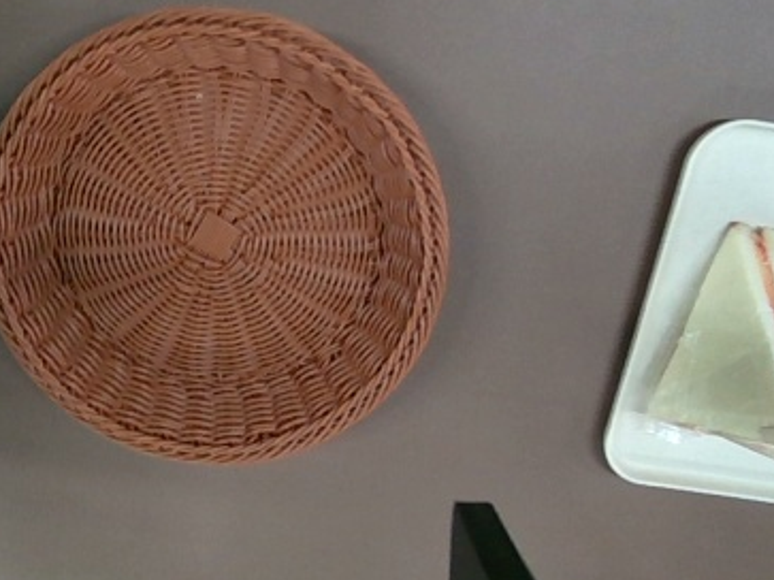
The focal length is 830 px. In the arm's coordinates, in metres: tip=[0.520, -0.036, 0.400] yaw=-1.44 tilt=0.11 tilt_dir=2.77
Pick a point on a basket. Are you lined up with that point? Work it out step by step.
Basket: pixel (212, 207)
Where the gripper would land: (285, 175)
Gap right in the image ≈ -0.049 m
Gap up in the image ≈ -0.022 m
Image right, in the arm's axes = (cos(yaw), sin(yaw)) = (cos(-1.44), sin(-1.44)) = (0.130, -0.991)
Image up, in the arm's axes = (-sin(yaw), cos(yaw)) = (0.991, 0.130)
Move = gap right * image right + gap up * image up = -0.049 * (0.130, -0.991) + (-0.022) * (0.991, 0.130) = (-0.028, 0.046) m
Target = tip + move = (0.520, -0.036) + (-0.028, 0.046) = (0.492, 0.010) m
Distance to move = sqrt((-0.028)^2 + 0.046^2) = 0.054 m
Lined up (within 0.02 m)? 0.054 >= 0.02, so no
